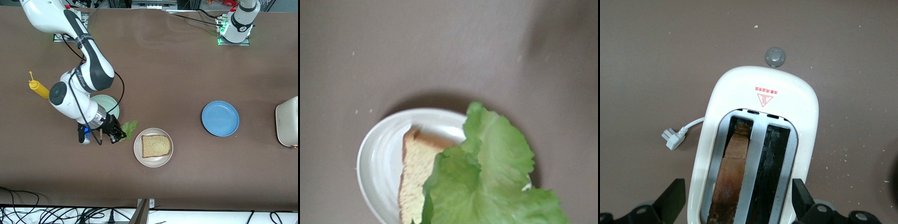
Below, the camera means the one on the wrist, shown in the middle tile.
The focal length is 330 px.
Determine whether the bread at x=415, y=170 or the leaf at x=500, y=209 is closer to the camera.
the leaf
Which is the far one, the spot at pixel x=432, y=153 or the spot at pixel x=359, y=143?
the spot at pixel x=359, y=143
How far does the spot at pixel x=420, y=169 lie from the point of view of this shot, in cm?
33.7 centimeters
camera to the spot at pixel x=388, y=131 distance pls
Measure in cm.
34.7 centimeters
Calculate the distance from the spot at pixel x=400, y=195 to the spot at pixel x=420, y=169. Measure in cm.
4.6 centimeters
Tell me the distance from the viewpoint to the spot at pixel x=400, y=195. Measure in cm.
36.0 centimeters
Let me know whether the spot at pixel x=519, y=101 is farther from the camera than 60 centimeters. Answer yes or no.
no
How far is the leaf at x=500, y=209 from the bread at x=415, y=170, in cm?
15.0 centimeters
